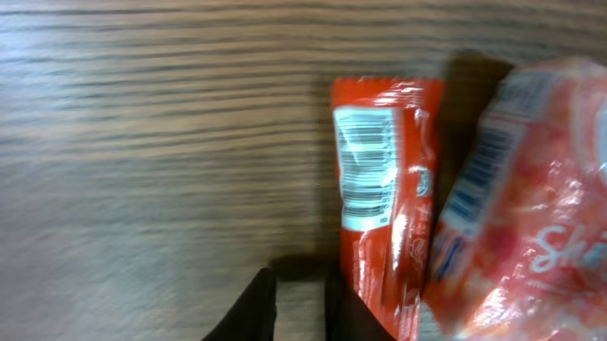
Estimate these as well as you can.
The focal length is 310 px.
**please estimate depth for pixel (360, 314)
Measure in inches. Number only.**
2.5

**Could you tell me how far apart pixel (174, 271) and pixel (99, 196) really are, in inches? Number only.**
1.2

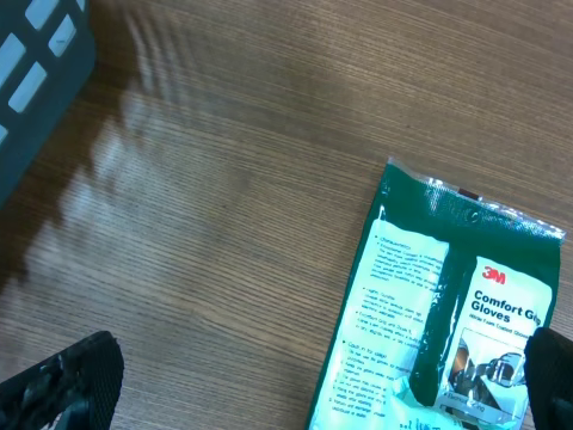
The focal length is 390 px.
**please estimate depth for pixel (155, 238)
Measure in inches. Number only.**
9.8

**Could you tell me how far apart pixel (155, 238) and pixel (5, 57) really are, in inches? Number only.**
4.5

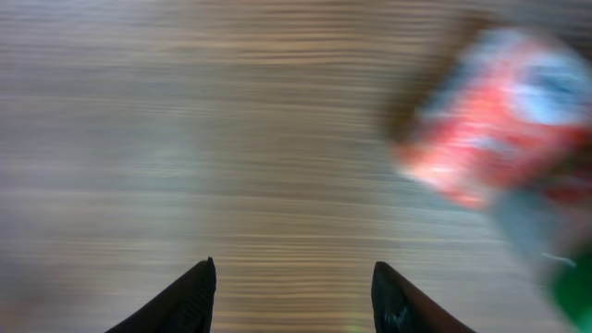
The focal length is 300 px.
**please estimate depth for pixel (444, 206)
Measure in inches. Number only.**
7.6

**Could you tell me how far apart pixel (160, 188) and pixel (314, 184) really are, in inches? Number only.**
3.8

